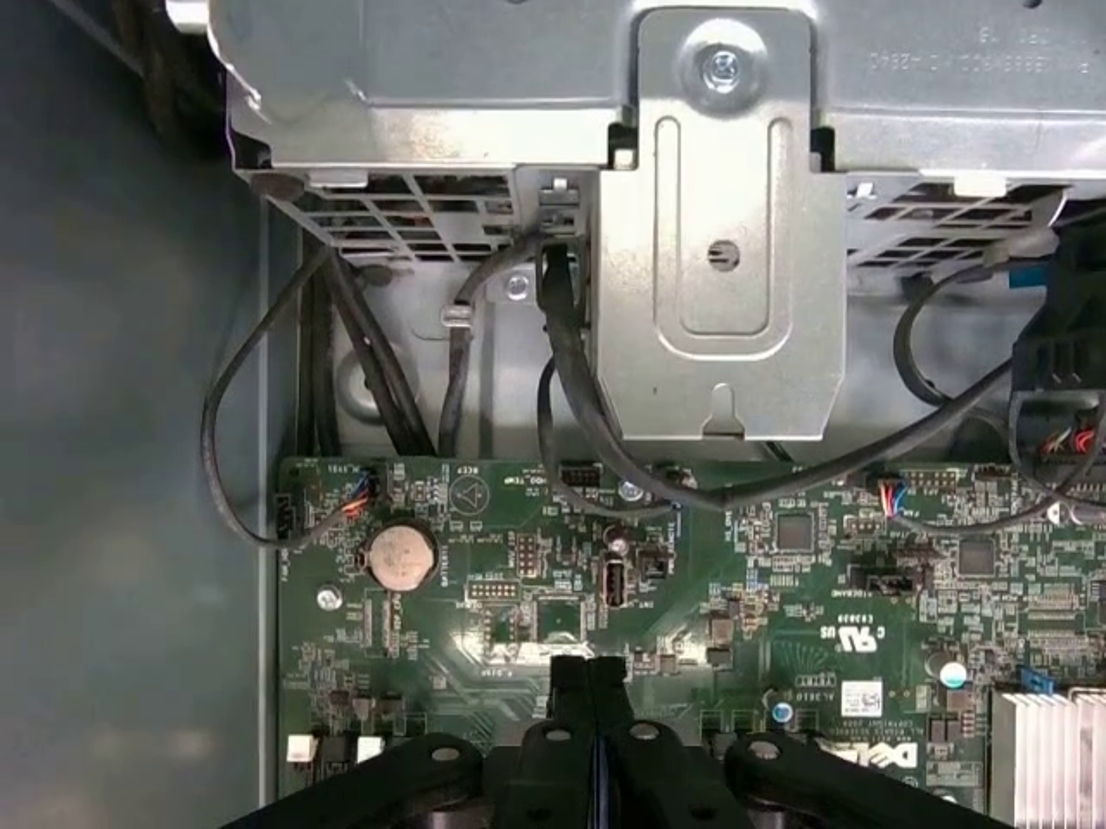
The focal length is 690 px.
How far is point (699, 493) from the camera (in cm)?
18.8
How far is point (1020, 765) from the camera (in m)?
0.21
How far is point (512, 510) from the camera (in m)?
0.21
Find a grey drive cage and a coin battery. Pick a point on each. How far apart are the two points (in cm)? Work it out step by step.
Grey drive cage: at (724, 206), depth ≈ 13.2 cm
Coin battery: at (398, 555), depth ≈ 20.9 cm
Gap across the image ≈ 11.5 cm
Depth gap = 20.9 - 13.2 = 7.7 cm
Straight-line distance = sqrt(gap across the image^2 + depth gap^2) = sqrt(11.5^2 + 7.7^2) = 13.8 cm
